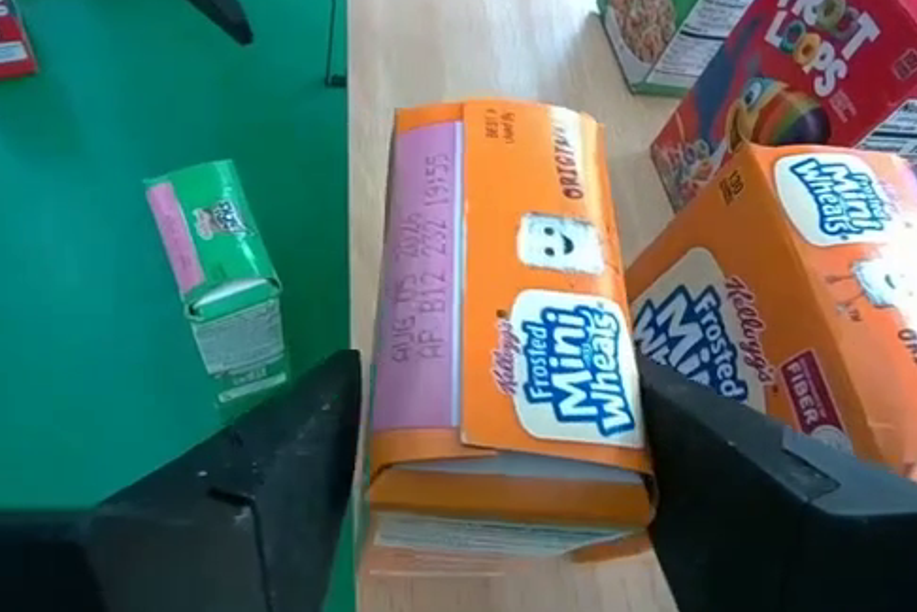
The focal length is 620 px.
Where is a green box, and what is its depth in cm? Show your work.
Location: (225, 272)
Edge pixels: (183, 301), (272, 269)
Apparent size = sqrt((272 - 183)**2 + (301 - 269)**2) = 95 px
True size ~ 3.6 cm
Depth = focal length * true size / apparent size = 620 * 3.6 / 95 = 23.5 cm
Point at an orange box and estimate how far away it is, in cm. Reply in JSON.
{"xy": [808, 306], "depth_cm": 11.0}
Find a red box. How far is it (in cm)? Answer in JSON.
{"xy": [874, 53], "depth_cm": 18.3}
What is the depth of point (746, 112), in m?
0.233
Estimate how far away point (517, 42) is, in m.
0.320
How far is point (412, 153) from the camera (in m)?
0.105
